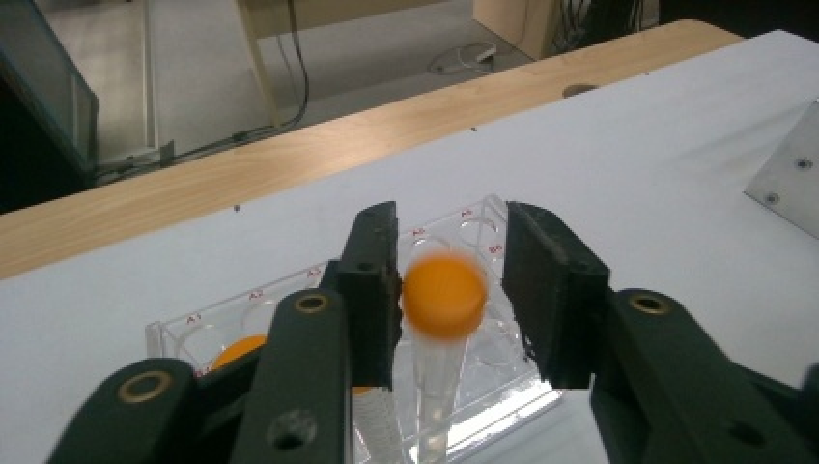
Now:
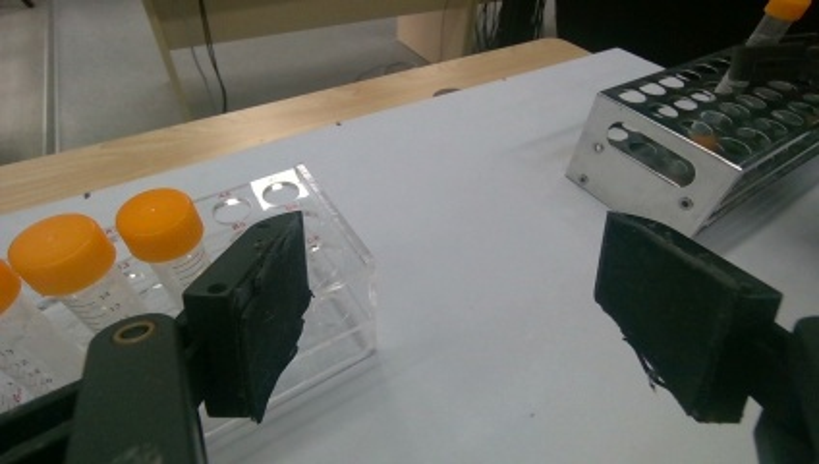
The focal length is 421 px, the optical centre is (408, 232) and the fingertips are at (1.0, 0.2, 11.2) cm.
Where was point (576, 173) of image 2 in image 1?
[762, 190]
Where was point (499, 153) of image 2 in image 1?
[659, 164]
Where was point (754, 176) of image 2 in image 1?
out of view
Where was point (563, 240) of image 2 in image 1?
[756, 273]
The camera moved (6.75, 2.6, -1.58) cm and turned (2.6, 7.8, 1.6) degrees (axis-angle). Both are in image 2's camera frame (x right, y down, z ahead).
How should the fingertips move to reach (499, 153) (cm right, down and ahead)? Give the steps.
Match in image 1: (659, 164)
Lens distortion: small
Corrected for the turn = (659, 164) rotated by (-2.6, -7.8, -1.6) degrees = (584, 182)
Disparity in x = 584 - 499 = 85 px
Pixels from centre = 584 - 408 = 176 px
Depth = (focal length * move right - pixels from centre * move ahead) / disparity = (421 * 6.75 - 176 * (-1.58)) / 85 = (2841.75 - (-278.08)) / 85 = 3119.83 / 85 = 36.7 cm
Right of the camera = (x - centre x) * depth / focal length = (499 - 408) * 36.7 / 421 = 7.9 cm
Down from the camera = (y - centre y) * depth / focal length = (153 - 232) * 36.7 / 421 = -6.9 cm
Offset = (right, down, depth) - fingertips = (7.9, -6.9, 36.7) - (1.0, 0.2, 11.2) = (6.9, -7.1, 25.5) cm
Between the fingers? no
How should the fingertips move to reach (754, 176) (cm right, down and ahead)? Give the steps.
Match in image 1: out of view, so can't triangulate
Depth ~ 26.3 cm
Right of the camera ~ 21.8 cm
Down from the camera ~ -3.5 cm
Offset = (right, down, depth) - fingertips = (21.8, -3.5, 26.3) - (1.0, 0.2, 11.2) = (20.8, -3.7, 15.1) cm
Between the fingers? no
